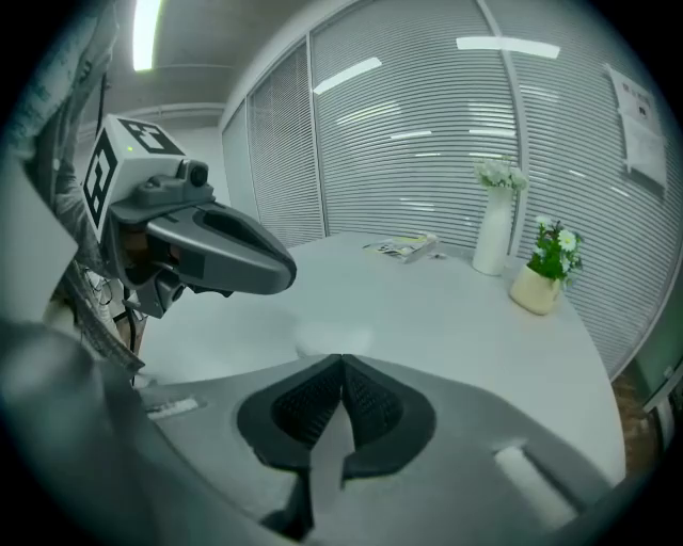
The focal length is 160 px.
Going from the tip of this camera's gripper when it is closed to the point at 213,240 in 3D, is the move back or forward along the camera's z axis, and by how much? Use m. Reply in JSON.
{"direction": "back", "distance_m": 0.023}

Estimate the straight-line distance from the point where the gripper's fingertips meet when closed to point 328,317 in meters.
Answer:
0.177

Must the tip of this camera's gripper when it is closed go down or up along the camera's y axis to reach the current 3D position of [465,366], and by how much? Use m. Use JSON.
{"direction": "down", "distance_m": 0.065}

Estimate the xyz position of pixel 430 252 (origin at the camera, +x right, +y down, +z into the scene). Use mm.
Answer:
(332, -84, 575)

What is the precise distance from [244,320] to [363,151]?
969 mm

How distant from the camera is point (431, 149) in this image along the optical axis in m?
0.575

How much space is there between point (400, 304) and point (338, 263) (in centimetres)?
26.3

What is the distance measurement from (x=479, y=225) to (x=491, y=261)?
0.349m

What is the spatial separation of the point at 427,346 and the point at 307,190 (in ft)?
4.108

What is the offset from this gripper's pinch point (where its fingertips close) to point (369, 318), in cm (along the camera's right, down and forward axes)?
(5.0, 2.3, 16.3)

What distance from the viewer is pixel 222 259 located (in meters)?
0.082

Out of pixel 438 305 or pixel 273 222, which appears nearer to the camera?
pixel 438 305

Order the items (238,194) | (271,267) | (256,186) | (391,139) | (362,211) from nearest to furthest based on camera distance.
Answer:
1. (271,267)
2. (391,139)
3. (362,211)
4. (256,186)
5. (238,194)

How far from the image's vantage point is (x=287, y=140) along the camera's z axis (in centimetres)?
104.9

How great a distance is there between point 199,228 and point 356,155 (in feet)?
3.244

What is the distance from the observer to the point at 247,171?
161.0 cm

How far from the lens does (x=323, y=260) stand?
0.546 m

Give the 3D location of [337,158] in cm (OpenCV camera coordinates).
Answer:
(-4.2, -72.9, 88.4)

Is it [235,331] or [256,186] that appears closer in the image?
[235,331]

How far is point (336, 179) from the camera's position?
95.5 centimetres

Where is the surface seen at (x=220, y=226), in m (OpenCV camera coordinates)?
(-0.110, -0.042, 0.119)

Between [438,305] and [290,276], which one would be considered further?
[438,305]

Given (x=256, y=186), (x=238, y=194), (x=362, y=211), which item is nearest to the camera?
(x=362, y=211)

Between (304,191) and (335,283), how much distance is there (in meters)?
1.053

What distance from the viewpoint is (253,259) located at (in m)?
0.092

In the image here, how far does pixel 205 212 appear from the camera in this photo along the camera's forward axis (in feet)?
0.341

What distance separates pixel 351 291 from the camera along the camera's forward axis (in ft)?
1.155
